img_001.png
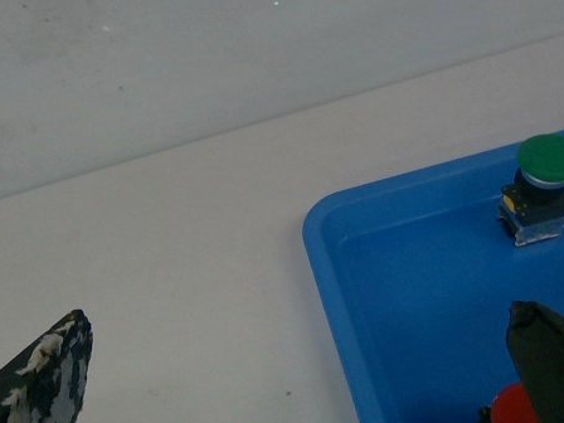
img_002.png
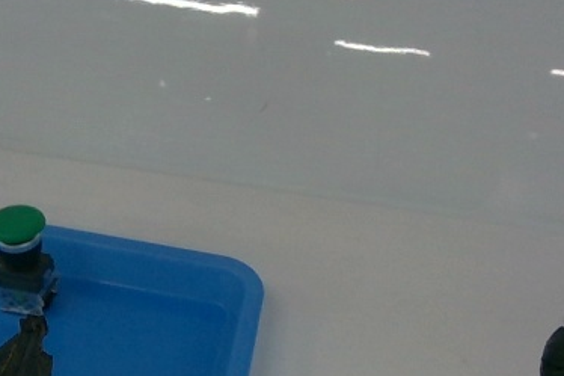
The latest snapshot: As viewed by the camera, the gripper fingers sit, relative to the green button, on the right.
